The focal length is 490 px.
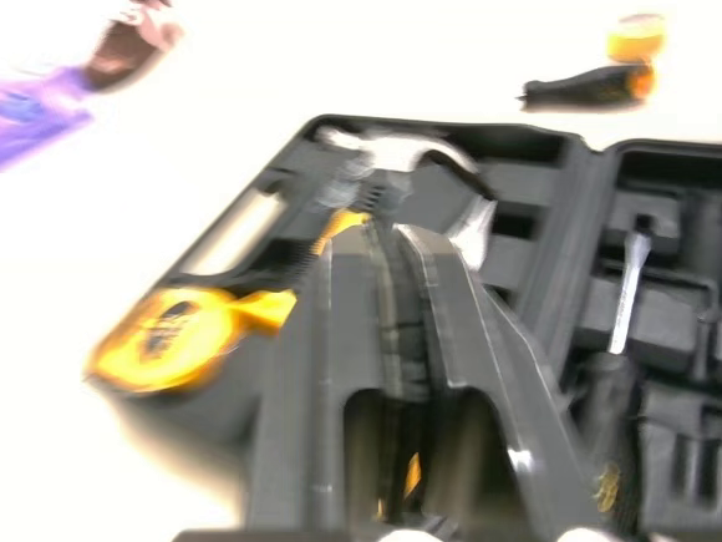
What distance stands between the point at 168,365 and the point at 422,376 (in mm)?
180

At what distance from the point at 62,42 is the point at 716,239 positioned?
587mm

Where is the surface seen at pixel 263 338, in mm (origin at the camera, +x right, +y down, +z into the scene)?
(-44, 30, 222)

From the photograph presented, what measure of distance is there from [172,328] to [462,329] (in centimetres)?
19.5

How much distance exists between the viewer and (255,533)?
5.4cm

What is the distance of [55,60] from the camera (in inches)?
19.44

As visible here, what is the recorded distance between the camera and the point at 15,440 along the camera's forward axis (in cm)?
25.9

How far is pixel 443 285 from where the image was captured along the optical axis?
6.8 cm

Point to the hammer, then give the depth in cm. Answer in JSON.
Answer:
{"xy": [396, 160], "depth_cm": 28.3}

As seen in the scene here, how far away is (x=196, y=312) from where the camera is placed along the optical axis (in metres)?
0.231

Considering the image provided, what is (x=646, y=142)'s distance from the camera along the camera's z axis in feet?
0.800

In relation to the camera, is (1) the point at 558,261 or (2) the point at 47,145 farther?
(2) the point at 47,145

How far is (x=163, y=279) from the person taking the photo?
253 mm

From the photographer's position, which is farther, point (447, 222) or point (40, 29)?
point (40, 29)

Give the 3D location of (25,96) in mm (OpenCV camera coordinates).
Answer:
(-333, -173, 479)

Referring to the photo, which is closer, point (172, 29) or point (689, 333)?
point (689, 333)

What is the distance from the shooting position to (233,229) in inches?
10.73

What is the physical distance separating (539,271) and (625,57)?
0.221 meters
